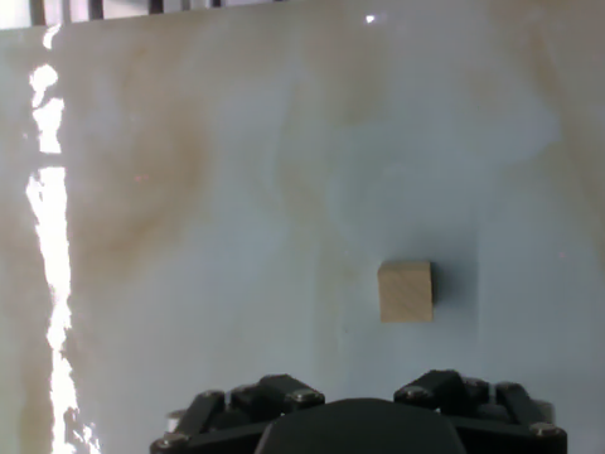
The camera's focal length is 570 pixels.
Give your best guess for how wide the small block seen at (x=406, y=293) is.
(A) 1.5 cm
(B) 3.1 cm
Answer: B
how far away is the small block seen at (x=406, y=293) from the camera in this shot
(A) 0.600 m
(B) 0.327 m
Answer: B
